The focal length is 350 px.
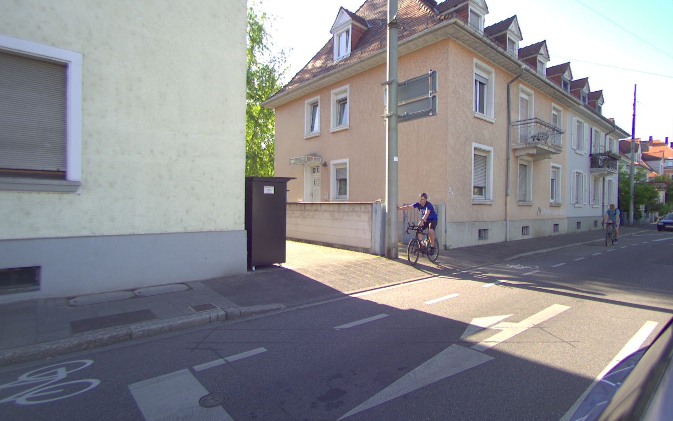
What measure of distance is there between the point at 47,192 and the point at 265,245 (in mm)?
3811

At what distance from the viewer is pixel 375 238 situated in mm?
10025

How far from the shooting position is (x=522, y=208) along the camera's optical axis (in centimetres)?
1613

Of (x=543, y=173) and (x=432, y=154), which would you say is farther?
(x=543, y=173)

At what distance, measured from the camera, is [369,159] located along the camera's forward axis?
15.0m

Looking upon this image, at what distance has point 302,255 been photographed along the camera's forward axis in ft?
31.0

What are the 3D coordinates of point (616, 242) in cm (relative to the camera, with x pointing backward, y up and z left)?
(-1581, -157, -1291)

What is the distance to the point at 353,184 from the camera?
51.5 ft

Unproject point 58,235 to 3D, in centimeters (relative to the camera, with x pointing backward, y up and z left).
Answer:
(-526, -43, 415)

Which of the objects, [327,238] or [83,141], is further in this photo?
[327,238]

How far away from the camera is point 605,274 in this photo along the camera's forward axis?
811 centimetres

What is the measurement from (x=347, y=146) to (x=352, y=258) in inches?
312

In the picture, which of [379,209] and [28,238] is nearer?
[28,238]

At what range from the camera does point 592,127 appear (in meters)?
23.2

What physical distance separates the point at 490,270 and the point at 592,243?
9963 mm

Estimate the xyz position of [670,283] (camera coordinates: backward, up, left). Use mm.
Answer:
(-7160, -1525, -6972)

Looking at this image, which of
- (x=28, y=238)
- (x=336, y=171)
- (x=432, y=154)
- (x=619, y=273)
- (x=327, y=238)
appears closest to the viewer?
(x=28, y=238)

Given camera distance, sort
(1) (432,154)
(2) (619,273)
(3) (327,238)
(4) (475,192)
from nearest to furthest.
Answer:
1. (2) (619,273)
2. (3) (327,238)
3. (1) (432,154)
4. (4) (475,192)

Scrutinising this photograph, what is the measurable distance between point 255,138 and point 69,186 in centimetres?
2272

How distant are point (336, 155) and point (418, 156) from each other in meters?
4.72

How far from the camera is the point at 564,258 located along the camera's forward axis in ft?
35.2

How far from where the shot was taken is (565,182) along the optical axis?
785 inches

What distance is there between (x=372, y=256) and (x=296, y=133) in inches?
453
